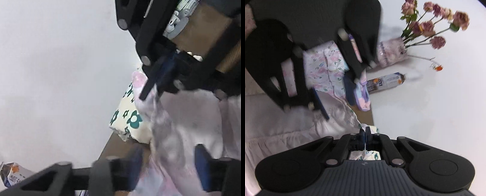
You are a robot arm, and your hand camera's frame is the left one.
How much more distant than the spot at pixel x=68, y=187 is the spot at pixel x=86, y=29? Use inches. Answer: 18.0 inches
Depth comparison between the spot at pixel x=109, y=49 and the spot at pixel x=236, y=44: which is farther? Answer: The spot at pixel x=109, y=49
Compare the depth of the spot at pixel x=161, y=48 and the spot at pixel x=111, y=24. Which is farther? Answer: The spot at pixel x=111, y=24
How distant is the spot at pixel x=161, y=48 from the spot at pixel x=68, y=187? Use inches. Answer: 3.6 inches
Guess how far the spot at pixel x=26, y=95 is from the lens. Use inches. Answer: 19.4 inches
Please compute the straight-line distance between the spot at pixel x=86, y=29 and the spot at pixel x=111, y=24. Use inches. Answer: 2.7 inches
